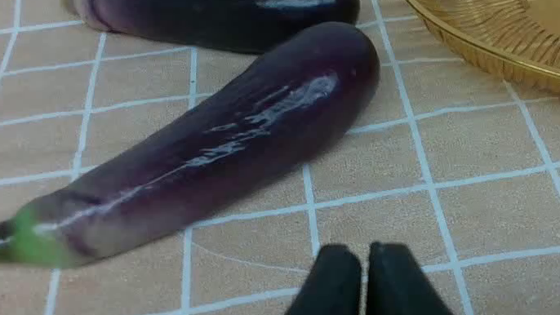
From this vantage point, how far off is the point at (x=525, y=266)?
about 25.2 cm

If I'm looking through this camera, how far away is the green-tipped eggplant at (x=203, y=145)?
about 27.1 cm

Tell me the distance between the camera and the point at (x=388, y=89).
about 32.8 cm

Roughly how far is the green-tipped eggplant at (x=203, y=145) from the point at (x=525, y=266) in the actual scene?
about 12.2 cm

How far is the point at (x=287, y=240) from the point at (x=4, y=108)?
about 15.8 cm

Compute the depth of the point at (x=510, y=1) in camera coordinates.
about 36.4 cm

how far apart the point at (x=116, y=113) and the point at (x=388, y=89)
about 12.3 cm

